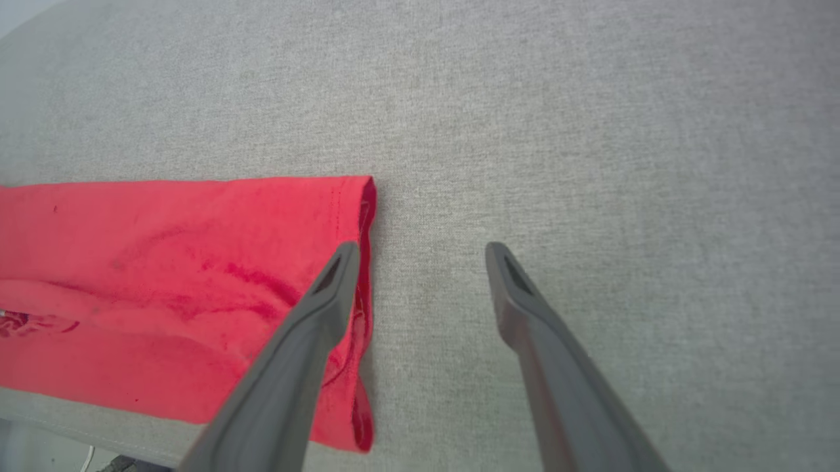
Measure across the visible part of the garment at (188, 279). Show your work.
Real span ≈ 13.7 cm
Opposite edges: (188, 181), (188, 422)
Span in the image = 422 - 181 = 241 px
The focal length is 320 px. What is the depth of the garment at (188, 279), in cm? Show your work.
Depth = focal length · real span / span in the image = 320 · 13.7 / 241 = 18.2 cm
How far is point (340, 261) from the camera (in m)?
0.095
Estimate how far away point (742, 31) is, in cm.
14.9
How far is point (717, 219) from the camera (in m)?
0.132
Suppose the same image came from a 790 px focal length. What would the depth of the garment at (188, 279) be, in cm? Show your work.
Depth = focal length · real span / span in the image = 790 · 13.7 / 241 = 44.9 cm
